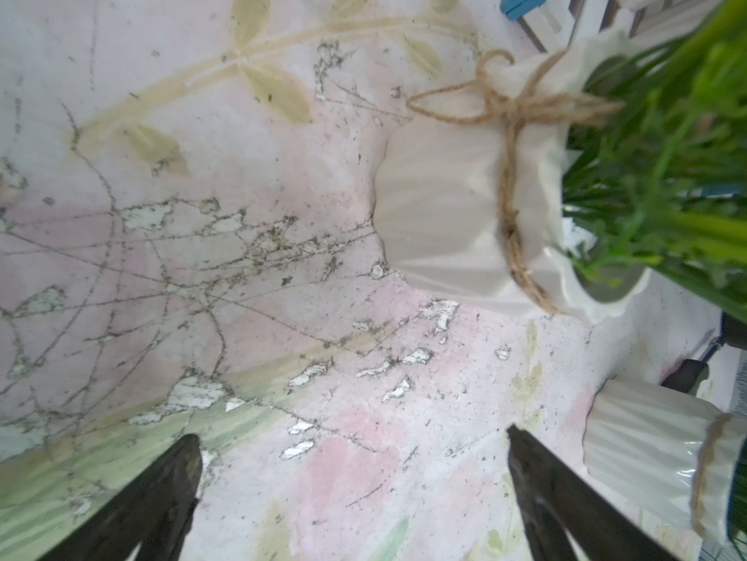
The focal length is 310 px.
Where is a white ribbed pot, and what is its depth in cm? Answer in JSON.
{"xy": [649, 423], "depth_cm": 23.5}
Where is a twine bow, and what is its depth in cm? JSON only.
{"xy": [581, 108], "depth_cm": 7.6}
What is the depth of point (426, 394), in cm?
17.4
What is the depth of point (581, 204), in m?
0.081
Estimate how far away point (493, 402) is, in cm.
20.2
